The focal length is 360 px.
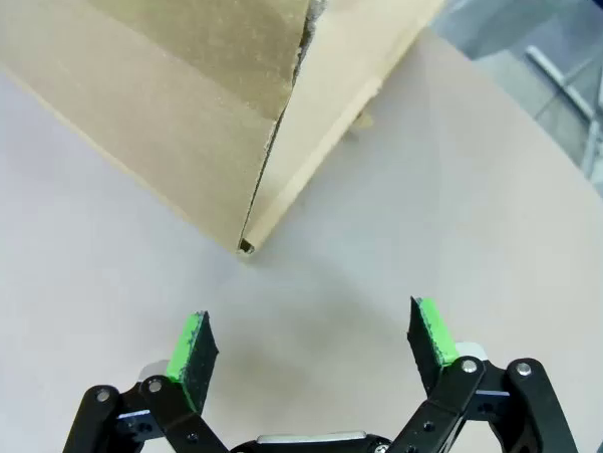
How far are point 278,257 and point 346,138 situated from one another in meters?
0.10

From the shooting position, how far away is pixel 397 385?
247mm

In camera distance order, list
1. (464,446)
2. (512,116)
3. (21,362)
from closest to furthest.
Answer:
(21,362), (464,446), (512,116)

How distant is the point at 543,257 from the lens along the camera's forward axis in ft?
0.91

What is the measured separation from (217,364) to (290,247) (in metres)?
0.09

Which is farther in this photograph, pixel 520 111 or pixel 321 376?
pixel 520 111

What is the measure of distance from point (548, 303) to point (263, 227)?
26.0 centimetres

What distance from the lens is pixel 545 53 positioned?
1.30 metres

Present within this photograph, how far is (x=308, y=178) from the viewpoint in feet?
0.83

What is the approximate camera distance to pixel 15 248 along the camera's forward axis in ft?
0.72

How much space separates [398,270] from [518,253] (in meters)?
0.12

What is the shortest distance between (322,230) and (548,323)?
22.8cm

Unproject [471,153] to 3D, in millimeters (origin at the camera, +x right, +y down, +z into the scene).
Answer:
(141, -61, 278)

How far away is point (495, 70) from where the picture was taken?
124.3 cm

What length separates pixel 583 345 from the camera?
0.28 metres

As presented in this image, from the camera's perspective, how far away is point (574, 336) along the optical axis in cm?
27.6

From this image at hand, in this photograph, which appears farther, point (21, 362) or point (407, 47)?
point (407, 47)

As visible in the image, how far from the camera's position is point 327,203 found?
25.5 centimetres

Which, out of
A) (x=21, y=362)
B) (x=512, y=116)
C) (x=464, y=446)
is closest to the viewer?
(x=21, y=362)

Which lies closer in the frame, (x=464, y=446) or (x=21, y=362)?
(x=21, y=362)

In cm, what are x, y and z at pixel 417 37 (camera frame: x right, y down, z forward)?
(10.4, -16.7, 28.4)

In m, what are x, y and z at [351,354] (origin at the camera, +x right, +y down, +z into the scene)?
(0.035, 0.089, 0.245)

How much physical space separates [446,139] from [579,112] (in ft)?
5.35
